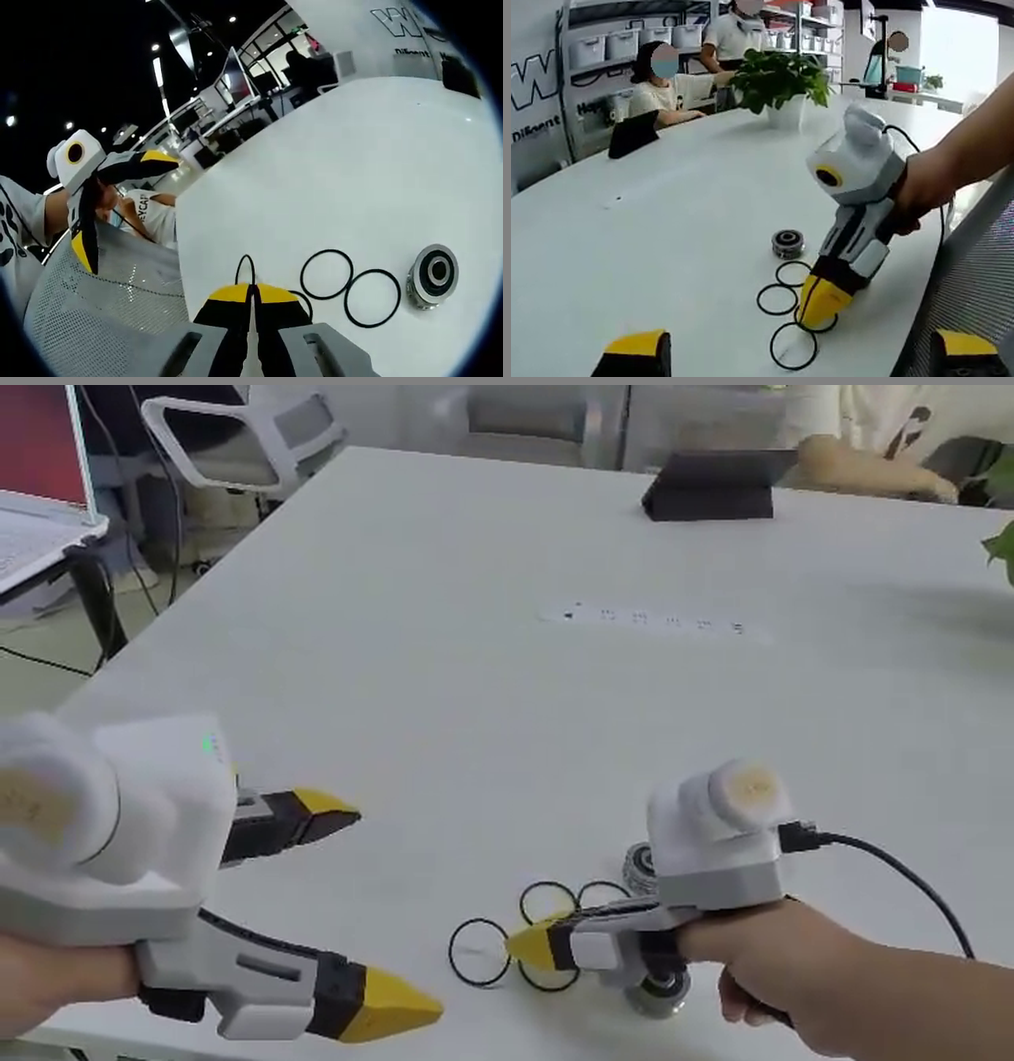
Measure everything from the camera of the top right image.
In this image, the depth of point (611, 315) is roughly 0.262 m.
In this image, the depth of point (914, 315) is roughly 0.223 m.
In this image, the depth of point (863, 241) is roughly 0.204 m.
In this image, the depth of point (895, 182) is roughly 0.216 m.
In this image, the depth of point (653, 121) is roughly 0.975 m.
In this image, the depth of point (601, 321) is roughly 0.253 m.
